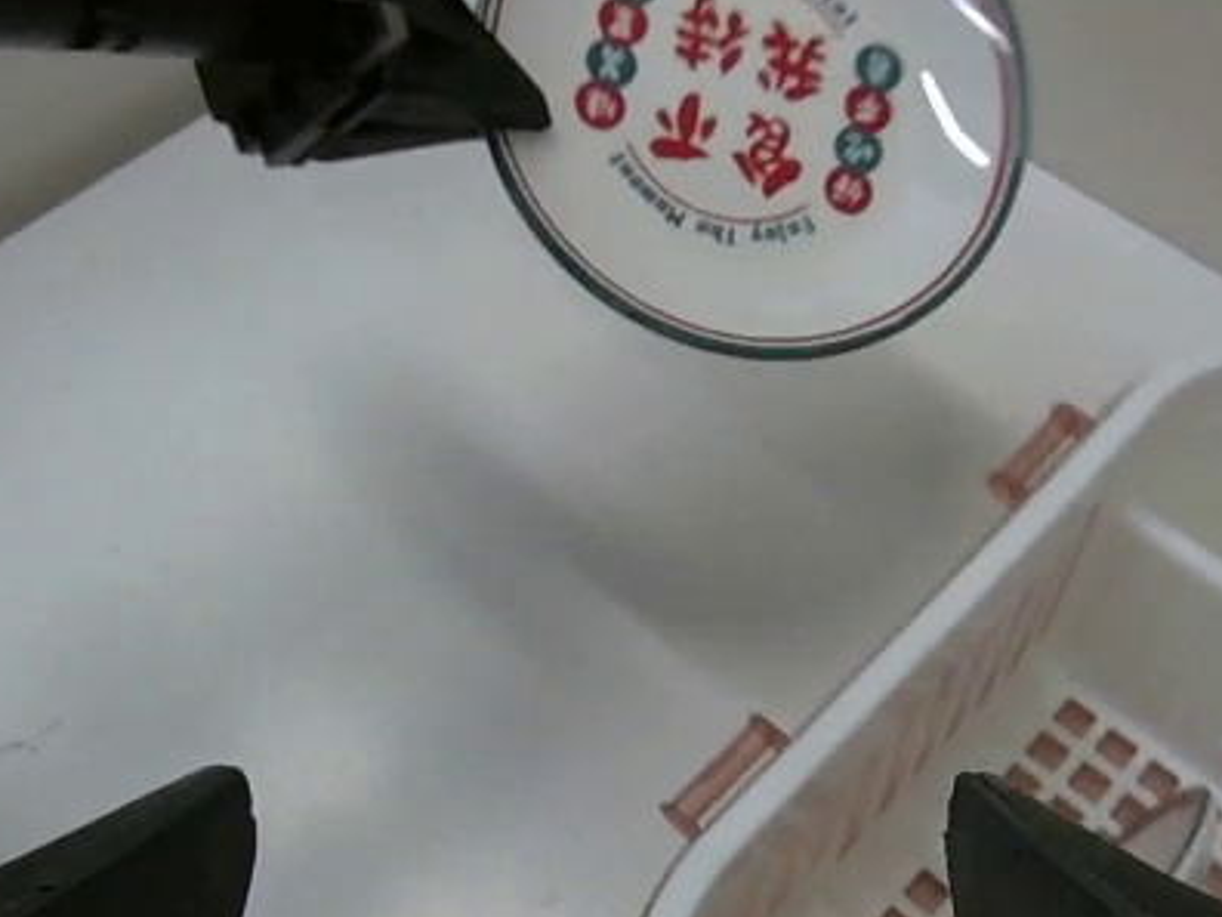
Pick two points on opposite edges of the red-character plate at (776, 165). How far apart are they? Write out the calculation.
Actual span ≈ 18.3 cm
Edge pixels: (501, 134), (1022, 134)
Span in pixels = 1022 - 501 = 521 px
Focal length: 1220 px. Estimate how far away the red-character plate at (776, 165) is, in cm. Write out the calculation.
Distance = focal length * actual span / span in pixels = 1220 * 18.3 / 521 = 42.9 cm
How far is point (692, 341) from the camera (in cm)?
40.5
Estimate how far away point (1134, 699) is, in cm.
53.2
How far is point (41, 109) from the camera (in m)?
0.673
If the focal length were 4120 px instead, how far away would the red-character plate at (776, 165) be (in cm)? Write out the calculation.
Distance = focal length * actual span / span in pixels = 4120 * 18.3 / 521 = 144.7 cm
